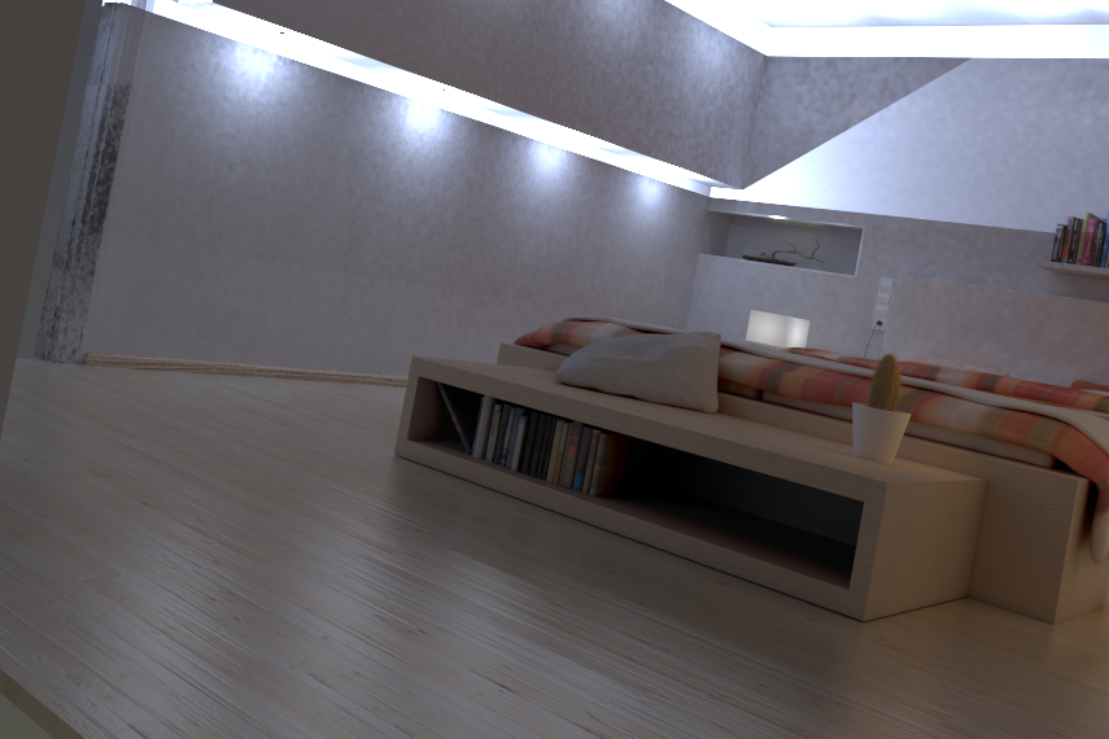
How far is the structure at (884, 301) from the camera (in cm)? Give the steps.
Opposite edges: (887, 277), (877, 332)
Actual span ≈ 30.5 cm
Span in the image = sqrt((887 - 877)^2 + (332 - 277)^2) = 56 px
Focal length ≈ 1150 px
Depth = focal length * actual span / span in the image = 1150 * 30.5 / 56 = 626.3 cm
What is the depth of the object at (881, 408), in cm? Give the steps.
Opposite edges: (885, 354), (885, 464)
Actual span ≈ 28.0 cm
Span in the image = 464 - 354 = 110 px
Depth = focal length * actual span / span in the image = 1150 * 28.0 / 110 = 292.7 cm
